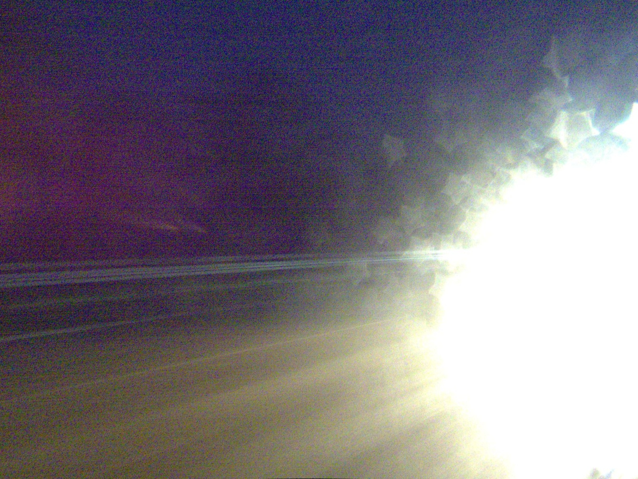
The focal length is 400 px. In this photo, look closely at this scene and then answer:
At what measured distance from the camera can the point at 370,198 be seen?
119 feet

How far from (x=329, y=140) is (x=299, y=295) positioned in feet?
30.9

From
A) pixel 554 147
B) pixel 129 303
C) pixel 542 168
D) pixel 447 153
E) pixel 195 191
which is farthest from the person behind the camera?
pixel 554 147

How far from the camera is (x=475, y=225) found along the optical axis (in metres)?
31.0

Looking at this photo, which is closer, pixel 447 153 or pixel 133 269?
pixel 133 269

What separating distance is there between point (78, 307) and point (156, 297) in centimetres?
180

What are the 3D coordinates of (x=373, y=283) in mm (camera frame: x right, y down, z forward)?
(1817, 1395, 13143)

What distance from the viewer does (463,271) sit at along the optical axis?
17973mm

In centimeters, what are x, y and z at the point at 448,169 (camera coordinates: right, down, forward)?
(1140, -590, 3496)

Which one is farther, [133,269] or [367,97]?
[133,269]

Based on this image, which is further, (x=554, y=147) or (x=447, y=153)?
(x=554, y=147)

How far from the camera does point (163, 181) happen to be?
24300mm

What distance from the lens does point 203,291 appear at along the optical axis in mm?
11268

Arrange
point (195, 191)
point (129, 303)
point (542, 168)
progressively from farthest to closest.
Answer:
1. point (542, 168)
2. point (195, 191)
3. point (129, 303)

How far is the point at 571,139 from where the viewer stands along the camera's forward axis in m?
40.2

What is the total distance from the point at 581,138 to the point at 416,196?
58.5 feet

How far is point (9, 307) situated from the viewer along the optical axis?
812 cm

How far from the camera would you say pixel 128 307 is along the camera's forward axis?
27.8 feet

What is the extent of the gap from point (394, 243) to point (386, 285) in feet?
55.9

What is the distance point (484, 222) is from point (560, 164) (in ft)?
51.7

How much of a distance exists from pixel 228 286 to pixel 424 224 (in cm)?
2610

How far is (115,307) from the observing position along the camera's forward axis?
335 inches

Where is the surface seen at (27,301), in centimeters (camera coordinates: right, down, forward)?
(-625, 127, 840)
